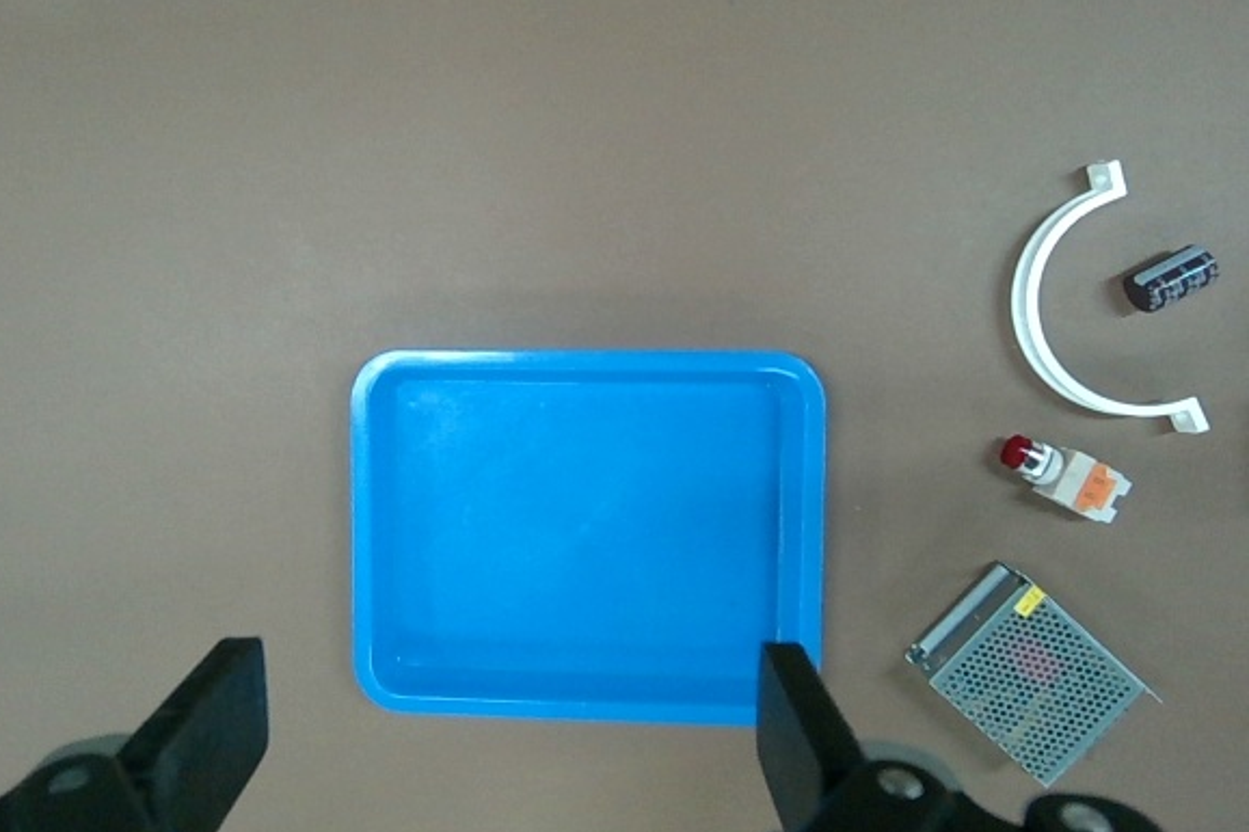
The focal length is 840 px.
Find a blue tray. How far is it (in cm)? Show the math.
Pixel: (588, 526)
Edge pixels: (355, 533), (822, 539)
Apparent size = sqrt((822 - 355)^2 + (539 - 533)^2) = 467 px
Actual size: about 33.1 cm
Depth = focal length * actual size / apparent size = 840 * 33.1 / 467 = 59.5 cm
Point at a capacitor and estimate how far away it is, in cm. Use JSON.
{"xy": [1185, 271], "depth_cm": 56.6}
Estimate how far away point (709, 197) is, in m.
0.608
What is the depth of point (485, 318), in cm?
62.1
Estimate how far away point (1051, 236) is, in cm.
57.7
